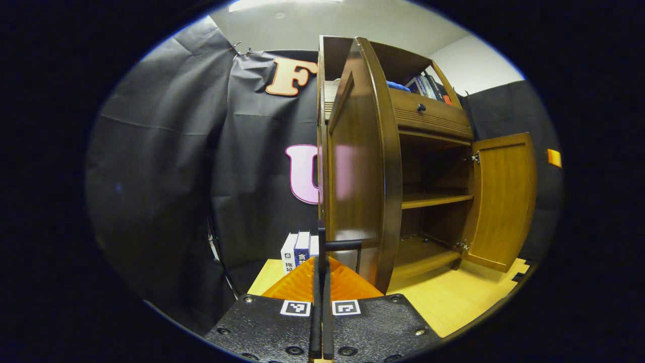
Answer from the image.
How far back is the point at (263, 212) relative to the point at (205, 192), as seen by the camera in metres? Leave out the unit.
0.204
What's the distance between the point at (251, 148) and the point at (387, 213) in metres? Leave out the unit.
0.595
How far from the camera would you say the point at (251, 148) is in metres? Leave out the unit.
0.575
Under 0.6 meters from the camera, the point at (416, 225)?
nope
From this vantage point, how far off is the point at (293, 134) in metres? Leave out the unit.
0.683
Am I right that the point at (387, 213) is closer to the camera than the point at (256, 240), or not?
yep
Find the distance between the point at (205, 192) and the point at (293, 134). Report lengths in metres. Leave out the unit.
0.457
